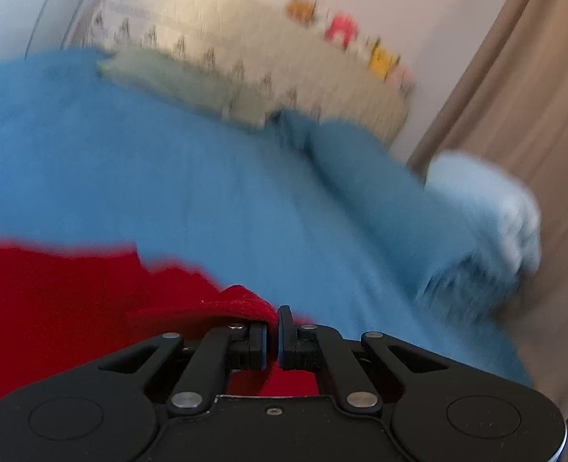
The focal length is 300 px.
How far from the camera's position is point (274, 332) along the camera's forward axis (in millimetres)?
115

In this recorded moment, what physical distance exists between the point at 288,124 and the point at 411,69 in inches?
38.89

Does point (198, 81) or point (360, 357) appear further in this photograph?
point (198, 81)

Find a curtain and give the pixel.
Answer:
(517,102)

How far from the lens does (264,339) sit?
0.104 m

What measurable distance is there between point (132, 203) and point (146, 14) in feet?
4.045

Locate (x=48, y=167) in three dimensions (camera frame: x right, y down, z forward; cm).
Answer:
(-30.6, -8.7, 29.2)

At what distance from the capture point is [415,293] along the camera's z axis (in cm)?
54.7

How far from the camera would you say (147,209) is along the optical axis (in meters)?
0.350

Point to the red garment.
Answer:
[239,303]

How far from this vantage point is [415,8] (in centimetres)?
133.9

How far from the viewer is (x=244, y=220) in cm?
46.5

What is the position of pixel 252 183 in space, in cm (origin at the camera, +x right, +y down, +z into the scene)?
(-6.6, -10.1, 61.8)

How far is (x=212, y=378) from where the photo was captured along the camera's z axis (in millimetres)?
67

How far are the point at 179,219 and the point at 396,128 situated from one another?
63.20 inches

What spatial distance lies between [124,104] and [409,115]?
1.551 meters

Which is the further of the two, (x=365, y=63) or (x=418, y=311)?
(x=365, y=63)

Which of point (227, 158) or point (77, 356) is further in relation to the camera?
point (227, 158)

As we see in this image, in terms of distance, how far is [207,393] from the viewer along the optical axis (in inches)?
2.38
